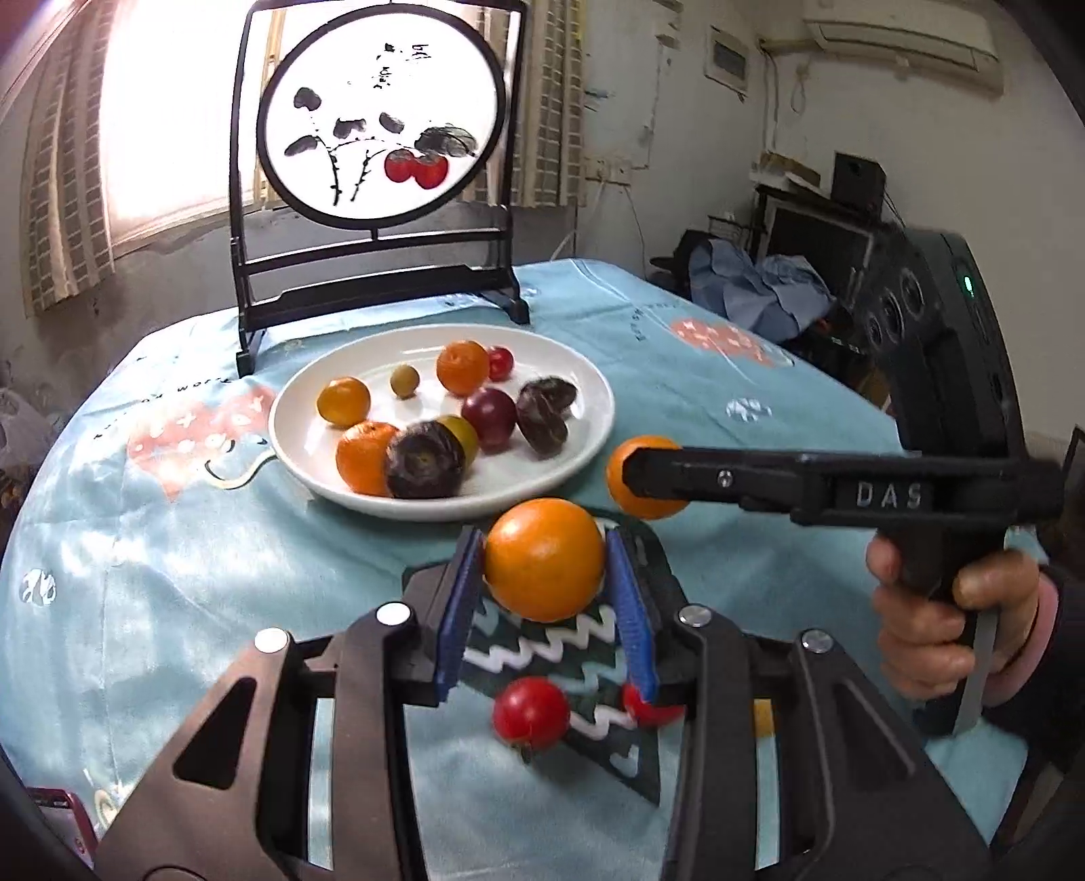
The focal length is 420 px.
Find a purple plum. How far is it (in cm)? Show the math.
Location: (490, 415)
Edges: (477, 391), (507, 441)
Apparent size = sqrt((507 - 477)**2 + (441 - 391)**2) = 58 px
Real size ~ 3.8 cm
Depth = focal length * real size / apparent size = 420 * 3.8 / 58 = 27.5 cm
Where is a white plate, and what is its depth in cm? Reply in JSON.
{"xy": [597, 394], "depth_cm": 31.6}
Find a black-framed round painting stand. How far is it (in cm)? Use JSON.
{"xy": [380, 116], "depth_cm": 35.1}
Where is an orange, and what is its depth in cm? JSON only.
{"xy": [544, 560], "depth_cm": 11.0}
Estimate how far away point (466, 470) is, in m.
0.239
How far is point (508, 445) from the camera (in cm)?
28.9
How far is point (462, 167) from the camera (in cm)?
41.9
